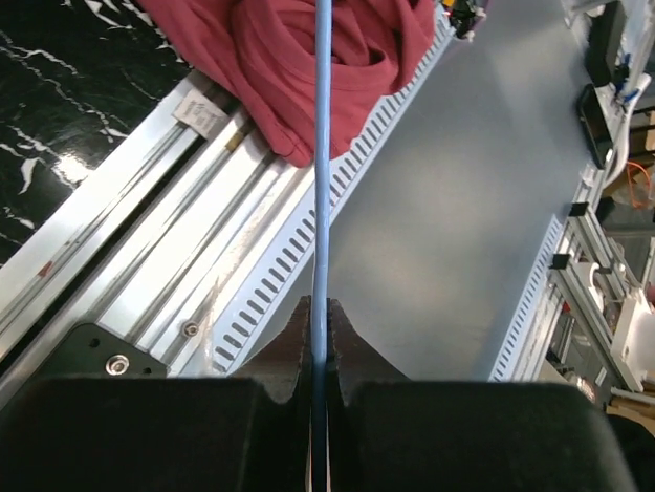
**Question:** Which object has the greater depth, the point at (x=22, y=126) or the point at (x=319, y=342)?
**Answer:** the point at (x=22, y=126)

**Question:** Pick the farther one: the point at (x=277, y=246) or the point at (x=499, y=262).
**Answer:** the point at (x=499, y=262)

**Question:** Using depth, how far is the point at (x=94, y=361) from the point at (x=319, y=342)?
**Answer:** 22.9 cm

